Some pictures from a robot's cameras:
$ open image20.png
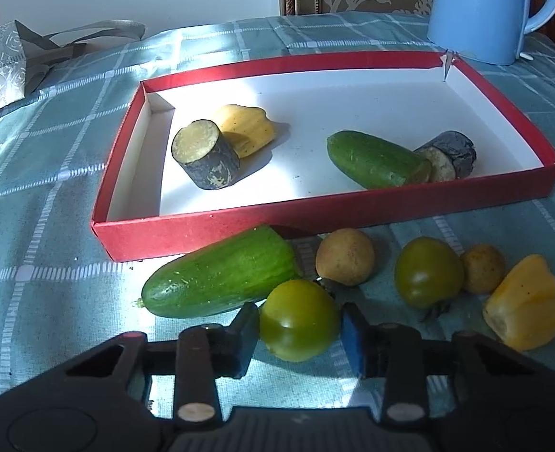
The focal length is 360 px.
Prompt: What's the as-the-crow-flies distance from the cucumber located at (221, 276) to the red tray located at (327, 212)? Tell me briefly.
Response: Estimated: 6.7 cm.

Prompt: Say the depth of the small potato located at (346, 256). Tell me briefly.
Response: Close to 16.7 cm.

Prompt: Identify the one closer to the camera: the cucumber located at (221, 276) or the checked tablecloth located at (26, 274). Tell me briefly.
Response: The cucumber is nearer the lens.

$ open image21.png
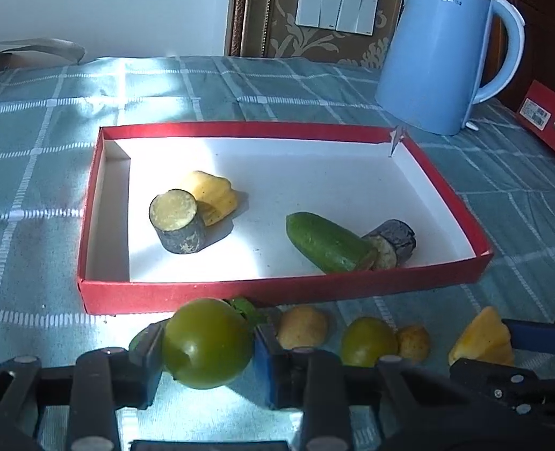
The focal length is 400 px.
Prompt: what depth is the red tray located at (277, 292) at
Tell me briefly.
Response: Its depth is about 24.8 cm.

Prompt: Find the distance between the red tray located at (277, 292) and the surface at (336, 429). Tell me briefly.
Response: About 18.1 cm, straight-line.

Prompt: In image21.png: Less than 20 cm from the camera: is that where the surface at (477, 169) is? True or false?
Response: False

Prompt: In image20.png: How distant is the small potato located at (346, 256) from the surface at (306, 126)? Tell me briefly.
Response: Straight line: 14.6 cm.

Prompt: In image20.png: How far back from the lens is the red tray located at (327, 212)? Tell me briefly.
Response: It's roughly 18.8 cm from the lens.

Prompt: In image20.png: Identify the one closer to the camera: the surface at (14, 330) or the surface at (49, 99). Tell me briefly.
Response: The surface at (14, 330), I think.

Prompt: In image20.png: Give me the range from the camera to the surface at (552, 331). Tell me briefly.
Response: Close to 13.6 cm.

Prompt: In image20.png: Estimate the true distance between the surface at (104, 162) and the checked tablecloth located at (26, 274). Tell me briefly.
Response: It comes to 11.7 cm.

